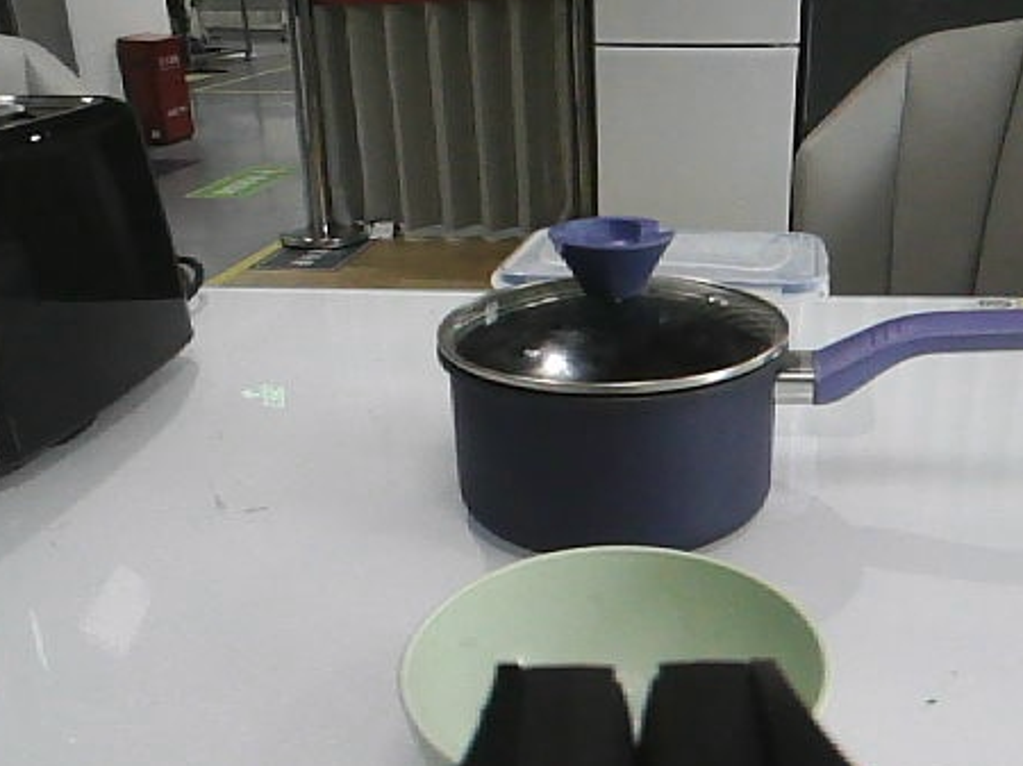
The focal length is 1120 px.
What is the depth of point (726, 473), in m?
0.525
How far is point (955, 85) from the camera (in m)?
1.582
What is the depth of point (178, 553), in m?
0.536
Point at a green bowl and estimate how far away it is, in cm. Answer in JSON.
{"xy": [612, 633], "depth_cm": 42.7}
